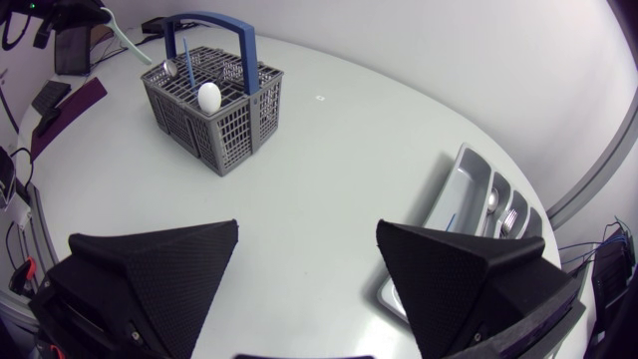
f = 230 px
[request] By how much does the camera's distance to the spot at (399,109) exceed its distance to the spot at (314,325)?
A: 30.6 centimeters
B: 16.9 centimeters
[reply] A
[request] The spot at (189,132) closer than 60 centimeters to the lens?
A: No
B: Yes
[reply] B
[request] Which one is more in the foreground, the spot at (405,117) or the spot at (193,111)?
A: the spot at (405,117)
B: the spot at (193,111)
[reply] B
